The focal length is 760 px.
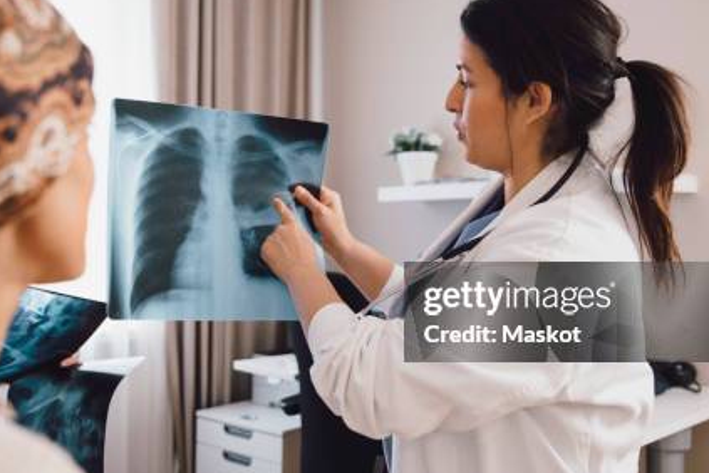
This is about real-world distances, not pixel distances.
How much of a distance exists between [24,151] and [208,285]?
0.87 metres

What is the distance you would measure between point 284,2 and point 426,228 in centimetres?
110

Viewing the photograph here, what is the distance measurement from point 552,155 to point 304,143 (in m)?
0.44

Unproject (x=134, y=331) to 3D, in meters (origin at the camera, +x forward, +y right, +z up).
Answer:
(2.63, -0.76, -0.33)

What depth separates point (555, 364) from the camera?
3.12 ft

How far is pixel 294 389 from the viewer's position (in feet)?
8.80

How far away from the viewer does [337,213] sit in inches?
52.6

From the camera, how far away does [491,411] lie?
3.06ft

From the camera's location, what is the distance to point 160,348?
8.79 feet

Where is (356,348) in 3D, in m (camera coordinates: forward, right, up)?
(0.96, 0.00, -0.14)

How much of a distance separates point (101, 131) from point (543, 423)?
195cm

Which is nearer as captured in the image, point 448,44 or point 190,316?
point 190,316

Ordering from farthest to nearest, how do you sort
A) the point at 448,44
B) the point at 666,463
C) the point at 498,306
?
the point at 448,44 → the point at 666,463 → the point at 498,306

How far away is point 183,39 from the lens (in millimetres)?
2731

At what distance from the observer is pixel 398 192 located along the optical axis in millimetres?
2702

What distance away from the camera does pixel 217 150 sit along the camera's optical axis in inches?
50.1

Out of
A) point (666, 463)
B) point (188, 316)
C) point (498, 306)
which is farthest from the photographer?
point (666, 463)

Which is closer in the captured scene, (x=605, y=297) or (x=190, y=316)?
(x=605, y=297)

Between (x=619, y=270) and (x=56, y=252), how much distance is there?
2.55 feet

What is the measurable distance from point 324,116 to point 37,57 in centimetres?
288

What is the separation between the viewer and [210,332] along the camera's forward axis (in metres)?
2.79

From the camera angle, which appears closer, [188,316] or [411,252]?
[188,316]

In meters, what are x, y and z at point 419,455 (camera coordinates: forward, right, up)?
(1.03, 0.09, -0.29)
